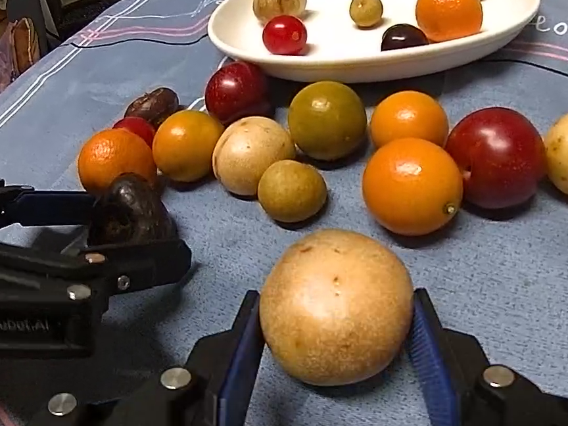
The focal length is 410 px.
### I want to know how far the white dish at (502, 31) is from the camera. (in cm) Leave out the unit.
20.1

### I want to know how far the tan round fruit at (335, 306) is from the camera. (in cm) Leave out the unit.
9.7

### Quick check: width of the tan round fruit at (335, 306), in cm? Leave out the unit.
4.1

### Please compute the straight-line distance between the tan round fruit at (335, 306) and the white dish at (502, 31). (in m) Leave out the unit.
0.184

